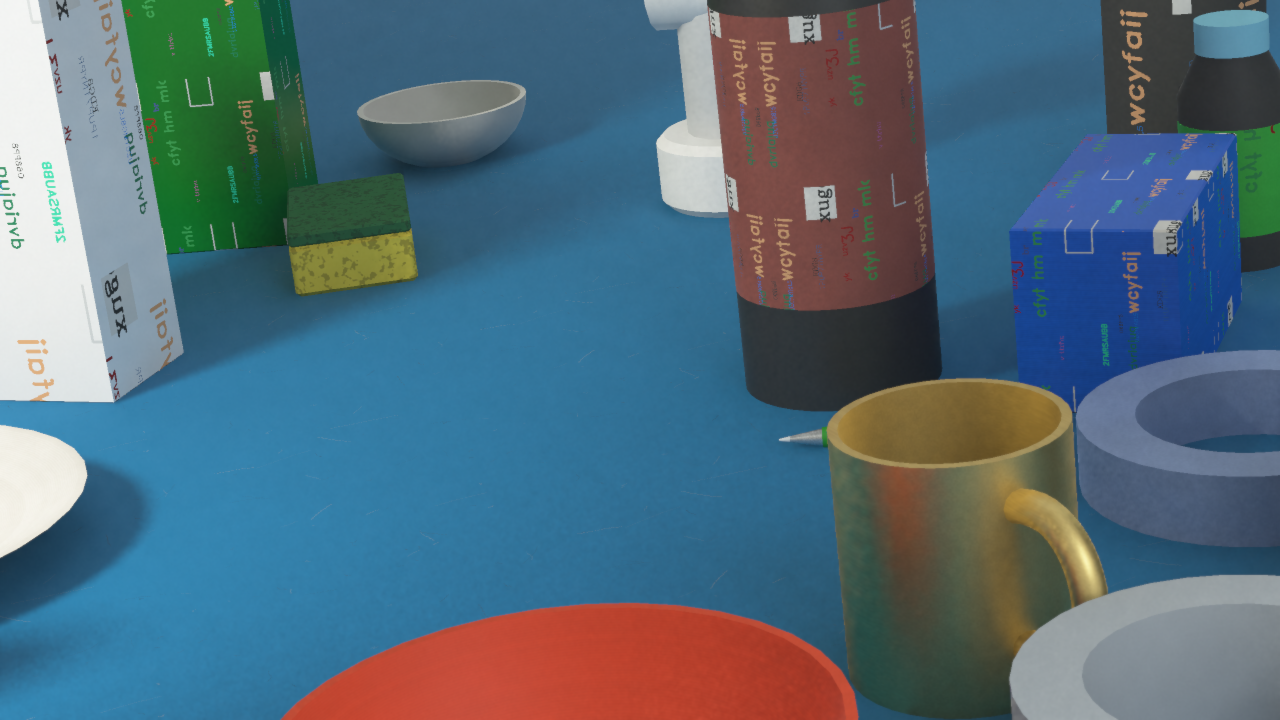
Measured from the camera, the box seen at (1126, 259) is 35.5 inches away.
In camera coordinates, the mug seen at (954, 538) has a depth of 27.6 inches.
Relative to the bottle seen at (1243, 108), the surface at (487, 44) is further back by 24.1 inches.
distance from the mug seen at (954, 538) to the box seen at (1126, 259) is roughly 9.2 inches
